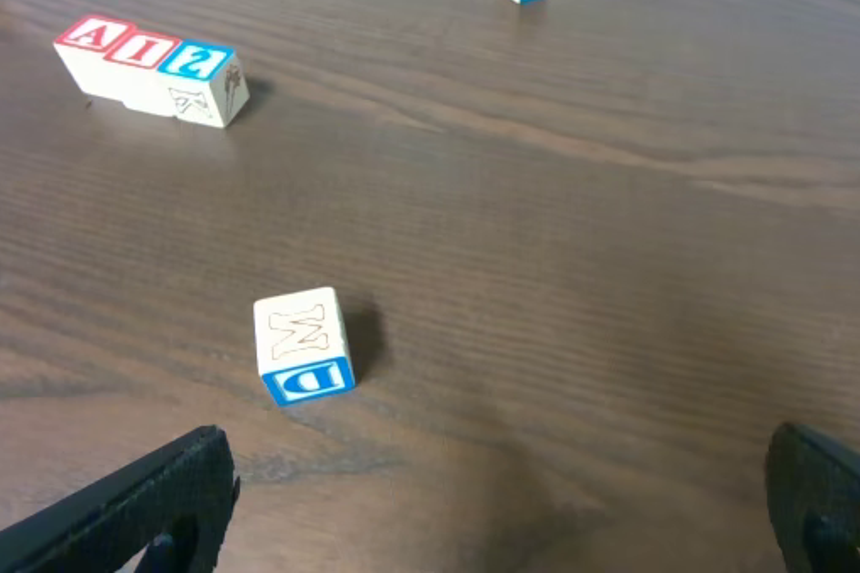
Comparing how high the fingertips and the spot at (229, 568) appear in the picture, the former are higher.
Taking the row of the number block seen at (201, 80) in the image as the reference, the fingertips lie below it.
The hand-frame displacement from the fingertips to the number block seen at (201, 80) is 0.146 m left, 0.043 m up and 0.214 m forward.
